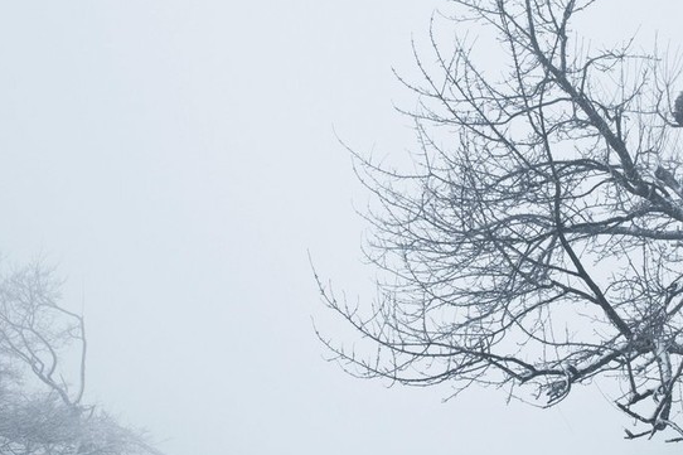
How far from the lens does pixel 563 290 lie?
13384mm

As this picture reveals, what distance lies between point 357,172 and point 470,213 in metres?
1.88

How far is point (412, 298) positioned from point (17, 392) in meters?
25.2

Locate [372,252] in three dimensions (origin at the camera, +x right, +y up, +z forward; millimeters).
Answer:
(488, -373, 15354)

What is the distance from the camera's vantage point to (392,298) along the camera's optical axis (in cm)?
1385

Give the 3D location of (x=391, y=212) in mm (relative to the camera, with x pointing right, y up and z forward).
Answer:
(730, 218, 14569)

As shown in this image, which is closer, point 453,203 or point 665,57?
point 453,203

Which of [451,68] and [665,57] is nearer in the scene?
[451,68]

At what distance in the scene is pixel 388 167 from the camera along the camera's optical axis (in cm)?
1524

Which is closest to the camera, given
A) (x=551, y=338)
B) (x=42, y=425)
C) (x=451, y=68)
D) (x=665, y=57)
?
(x=451, y=68)

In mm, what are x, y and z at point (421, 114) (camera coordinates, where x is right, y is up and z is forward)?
(1079, 1507, 13550)

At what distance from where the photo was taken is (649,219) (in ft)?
53.1

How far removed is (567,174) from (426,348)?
3.52 m

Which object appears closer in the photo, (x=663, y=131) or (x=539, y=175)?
(x=539, y=175)

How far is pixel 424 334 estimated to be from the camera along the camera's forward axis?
44.0ft

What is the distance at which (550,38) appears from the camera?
13346 millimetres

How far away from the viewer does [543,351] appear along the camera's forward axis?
554 inches

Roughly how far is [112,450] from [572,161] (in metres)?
25.1

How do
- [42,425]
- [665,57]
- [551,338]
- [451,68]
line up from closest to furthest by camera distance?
[451,68] → [551,338] → [665,57] → [42,425]

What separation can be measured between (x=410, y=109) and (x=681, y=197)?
451 cm

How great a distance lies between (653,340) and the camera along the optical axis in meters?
12.2

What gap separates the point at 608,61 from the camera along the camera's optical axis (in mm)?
14105

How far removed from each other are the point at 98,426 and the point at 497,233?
26.1m
